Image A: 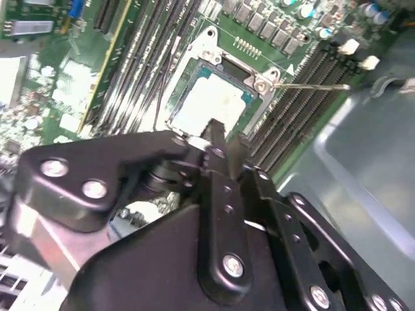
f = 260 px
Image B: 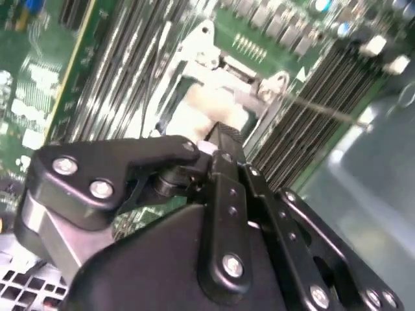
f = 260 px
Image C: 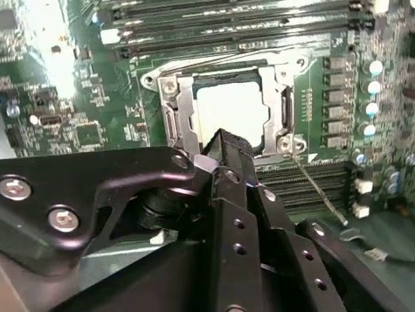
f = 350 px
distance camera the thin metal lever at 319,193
About 0.256 m.
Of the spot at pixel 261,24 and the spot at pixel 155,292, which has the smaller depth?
The spot at pixel 155,292.
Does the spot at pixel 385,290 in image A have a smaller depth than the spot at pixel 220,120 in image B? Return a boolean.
True
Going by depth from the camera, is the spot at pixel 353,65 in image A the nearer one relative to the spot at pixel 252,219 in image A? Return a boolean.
False
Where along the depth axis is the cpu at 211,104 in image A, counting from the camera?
About 0.201 m.
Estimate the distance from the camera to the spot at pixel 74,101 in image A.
About 0.205 m.
